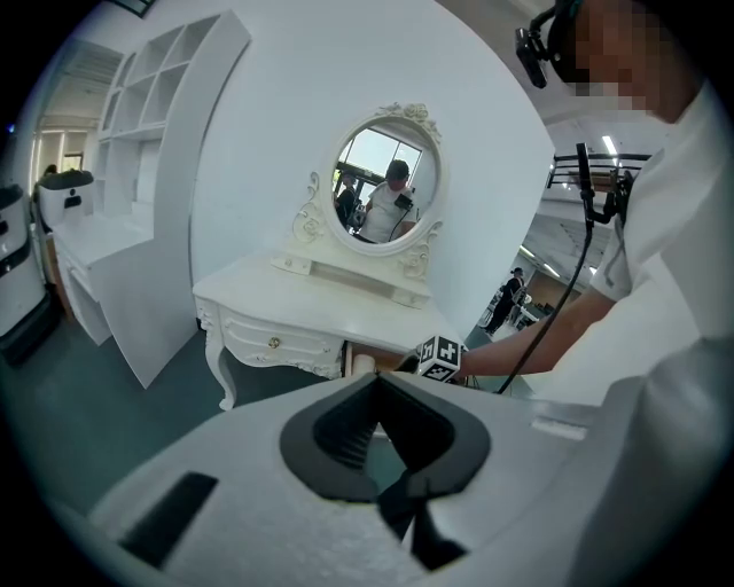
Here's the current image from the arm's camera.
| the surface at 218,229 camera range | 705 mm |
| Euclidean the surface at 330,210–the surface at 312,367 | 639 mm |
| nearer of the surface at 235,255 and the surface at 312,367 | the surface at 312,367 |
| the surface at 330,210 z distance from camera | 703 mm |
